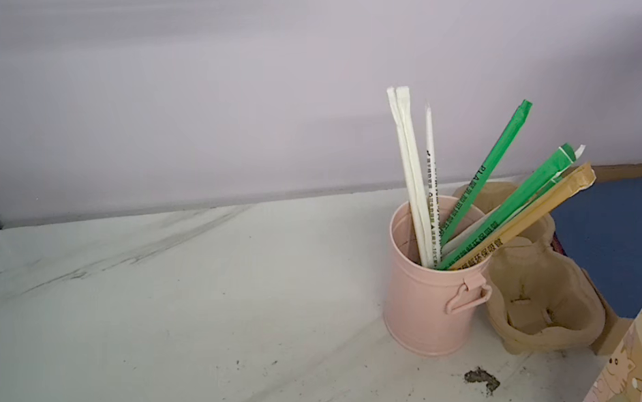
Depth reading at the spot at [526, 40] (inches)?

21.5

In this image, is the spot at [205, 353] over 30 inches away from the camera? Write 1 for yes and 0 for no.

0

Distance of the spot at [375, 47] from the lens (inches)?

21.1

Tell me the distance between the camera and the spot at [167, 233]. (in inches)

22.9

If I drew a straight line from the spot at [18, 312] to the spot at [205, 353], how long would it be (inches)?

8.3

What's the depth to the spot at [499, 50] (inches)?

21.6

